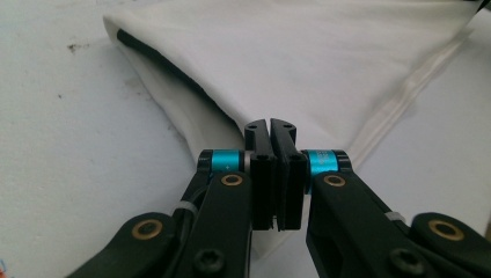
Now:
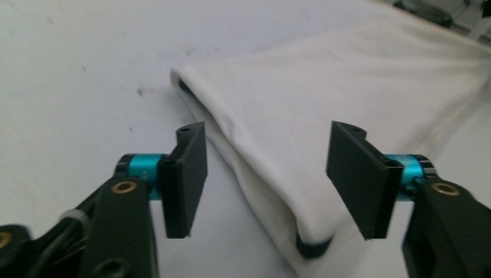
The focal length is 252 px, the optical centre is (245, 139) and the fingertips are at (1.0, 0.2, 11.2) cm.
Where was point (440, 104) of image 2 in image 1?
[414, 54]
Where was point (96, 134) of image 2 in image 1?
[12, 102]
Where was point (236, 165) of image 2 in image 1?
[190, 133]
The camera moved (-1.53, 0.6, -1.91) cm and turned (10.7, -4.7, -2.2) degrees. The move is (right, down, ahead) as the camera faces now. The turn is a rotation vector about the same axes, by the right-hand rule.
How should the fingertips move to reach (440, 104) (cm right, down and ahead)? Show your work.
Match in image 1: (414, 54)
Lens distortion: small
With the camera's turn undone = (414, 54) rotated by (-10.7, 4.7, 2.2) degrees = (440, 107)
Disparity in y = 107 - 104 = 3 px, too small to triangulate
Estimated depth ≈ 26.6 cm
Right of the camera ≈ 20.8 cm
Down from the camera ≈ -3.7 cm
Offset = (right, down, depth) - fingertips = (20.8, -3.7, 26.6) - (1.0, 0.2, 11.2) = (19.8, -3.9, 15.4) cm
Would the fingertips close on that exact spot? no
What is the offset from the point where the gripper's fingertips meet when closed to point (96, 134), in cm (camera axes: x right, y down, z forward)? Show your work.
Match in image 1: (12, 102)
Lens distortion: small
With the camera's turn undone = (12, 102) rotated by (-10.7, 4.7, 2.2) degrees = (51, 142)
Disparity in x = 51 - 96 = -45 px
Pixels from centre = 51 - 245 = -194 px
Depth = (focal length × move right - pixels from centre × move ahead) / disparity = (252 × (-1.53) - (-194) × (-1.91)) / (-45) = (-385.56 - 370.54) / (-45) = -756.1 / (-45) = 16.8 cm
Right of the camera = (x - centre x) × depth / focal length = (96 - 245) × 16.8 / 252 = -9.9 cm
Down from the camera = (y - centre y) × depth / focal length = (134 - 139) × 16.8 / 252 = -0.3 cm
Offset = (right, down, depth) - fingertips = (-9.9, -0.3, 16.8) - (1.0, 0.2, 11.2) = (-10.9, -0.5, 5.6) cm
Would the fingertips close on that exact spot? no
